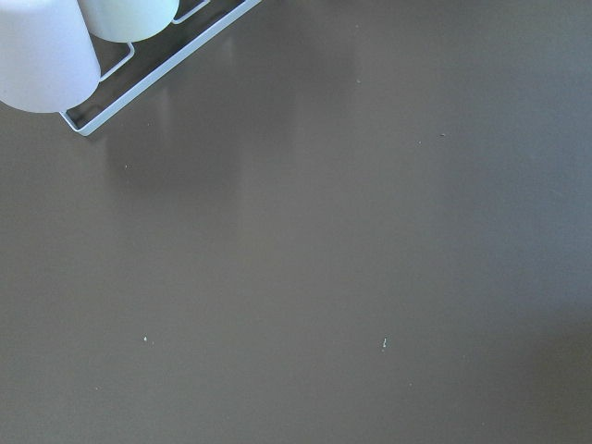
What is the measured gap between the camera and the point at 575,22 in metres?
0.391

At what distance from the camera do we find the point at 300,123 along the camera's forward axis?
15.11 inches

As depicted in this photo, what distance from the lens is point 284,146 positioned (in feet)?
1.254

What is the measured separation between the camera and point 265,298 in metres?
0.373

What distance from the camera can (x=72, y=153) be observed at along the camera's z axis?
381 millimetres

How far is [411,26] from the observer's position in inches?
15.37

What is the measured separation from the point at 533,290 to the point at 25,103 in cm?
41.8

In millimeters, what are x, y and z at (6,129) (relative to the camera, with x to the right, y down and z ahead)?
(-258, -84, 382)

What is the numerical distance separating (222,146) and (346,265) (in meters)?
0.151

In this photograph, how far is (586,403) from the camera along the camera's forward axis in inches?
14.46

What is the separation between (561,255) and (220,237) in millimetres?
300

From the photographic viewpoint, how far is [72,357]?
36.8 centimetres

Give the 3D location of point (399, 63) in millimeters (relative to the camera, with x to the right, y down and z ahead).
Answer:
(93, -145, 388)

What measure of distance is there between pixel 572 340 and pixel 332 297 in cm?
21.1

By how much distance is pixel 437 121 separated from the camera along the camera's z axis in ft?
1.261

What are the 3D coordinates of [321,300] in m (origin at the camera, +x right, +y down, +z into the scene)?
(0.022, 0.066, 0.373)

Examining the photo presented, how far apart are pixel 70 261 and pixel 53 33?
0.199 metres

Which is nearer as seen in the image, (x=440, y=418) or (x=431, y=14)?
(x=440, y=418)

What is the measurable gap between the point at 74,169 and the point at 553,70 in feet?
1.439
